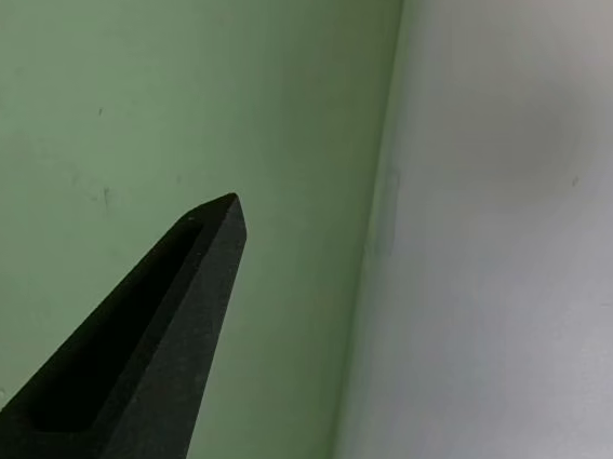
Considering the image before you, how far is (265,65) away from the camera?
0.273 m

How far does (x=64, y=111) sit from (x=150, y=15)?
0.050 meters

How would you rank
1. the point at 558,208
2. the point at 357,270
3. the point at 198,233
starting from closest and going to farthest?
the point at 198,233
the point at 558,208
the point at 357,270

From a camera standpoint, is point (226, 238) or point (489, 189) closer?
point (226, 238)

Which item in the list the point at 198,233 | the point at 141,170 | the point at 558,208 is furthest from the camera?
the point at 141,170

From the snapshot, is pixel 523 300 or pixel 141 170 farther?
pixel 141 170

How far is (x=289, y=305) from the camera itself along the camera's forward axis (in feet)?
0.883

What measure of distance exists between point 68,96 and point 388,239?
137 millimetres

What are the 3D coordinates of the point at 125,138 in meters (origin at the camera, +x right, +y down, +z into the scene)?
(-0.067, -0.035, 0.289)

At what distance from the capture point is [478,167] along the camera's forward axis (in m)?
0.249

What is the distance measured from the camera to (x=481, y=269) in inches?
9.78

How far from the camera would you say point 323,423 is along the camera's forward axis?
265 mm

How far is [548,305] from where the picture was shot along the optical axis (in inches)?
9.49

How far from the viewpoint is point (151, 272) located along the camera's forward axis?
10.1 centimetres

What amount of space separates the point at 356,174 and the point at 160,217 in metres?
0.078

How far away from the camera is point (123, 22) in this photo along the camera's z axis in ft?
0.949

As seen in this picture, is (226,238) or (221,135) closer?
(226,238)

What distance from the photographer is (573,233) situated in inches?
9.40

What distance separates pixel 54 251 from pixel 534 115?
19.2 centimetres

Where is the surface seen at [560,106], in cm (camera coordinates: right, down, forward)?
(9.1, -4.5, 24.1)

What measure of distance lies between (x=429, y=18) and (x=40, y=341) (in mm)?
196

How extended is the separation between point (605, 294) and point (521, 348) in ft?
0.118

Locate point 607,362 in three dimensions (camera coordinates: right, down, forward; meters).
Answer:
(0.107, 0.048, 0.235)
